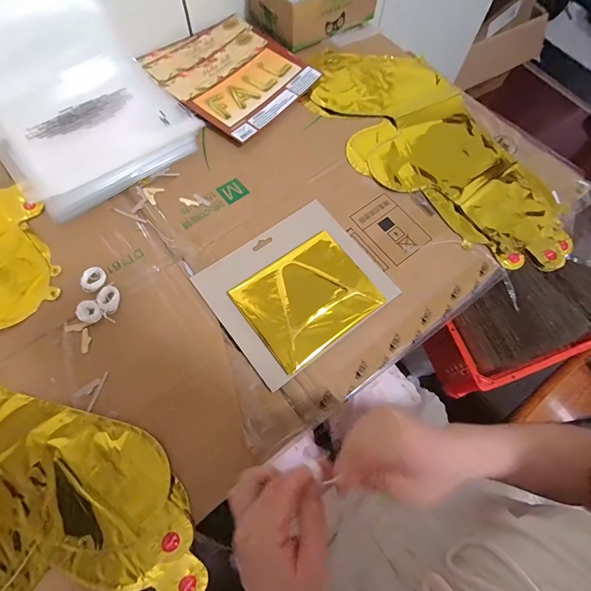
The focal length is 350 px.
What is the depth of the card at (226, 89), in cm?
52.9
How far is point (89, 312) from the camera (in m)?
0.381
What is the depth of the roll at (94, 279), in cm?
40.2
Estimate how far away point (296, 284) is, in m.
0.402
